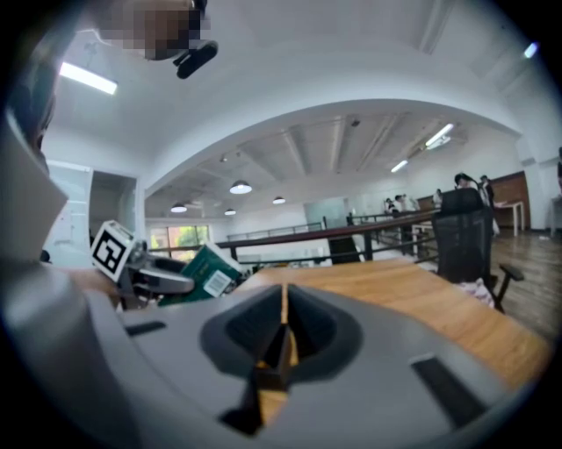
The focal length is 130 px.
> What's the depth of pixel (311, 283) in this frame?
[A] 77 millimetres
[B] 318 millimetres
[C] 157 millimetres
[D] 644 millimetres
[D]
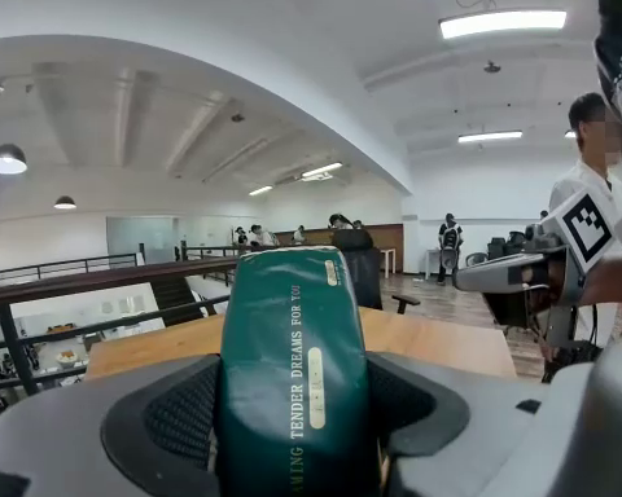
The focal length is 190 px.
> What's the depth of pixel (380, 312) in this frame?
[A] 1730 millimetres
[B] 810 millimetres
[B]
